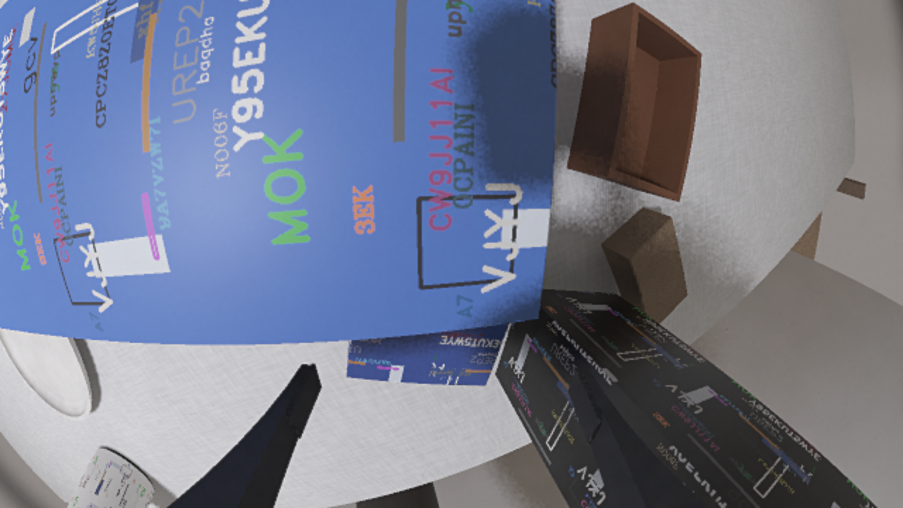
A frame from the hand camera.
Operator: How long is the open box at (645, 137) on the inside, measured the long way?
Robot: 8.1 centimeters
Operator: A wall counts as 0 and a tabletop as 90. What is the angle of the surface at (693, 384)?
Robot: 0 degrees
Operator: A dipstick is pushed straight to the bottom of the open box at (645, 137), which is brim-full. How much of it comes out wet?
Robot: 3.0 centimeters
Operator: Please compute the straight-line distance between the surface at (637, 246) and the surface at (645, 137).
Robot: 6.6 centimeters
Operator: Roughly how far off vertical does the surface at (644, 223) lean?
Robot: 0 degrees
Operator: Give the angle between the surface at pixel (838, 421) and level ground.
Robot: 90 degrees
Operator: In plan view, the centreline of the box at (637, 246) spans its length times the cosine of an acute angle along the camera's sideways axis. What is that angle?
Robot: 55 degrees
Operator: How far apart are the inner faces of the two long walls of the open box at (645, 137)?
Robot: 4.9 centimeters
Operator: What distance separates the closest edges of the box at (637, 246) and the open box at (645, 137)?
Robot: 1.2 centimeters
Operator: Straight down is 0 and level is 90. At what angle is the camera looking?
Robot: 24 degrees
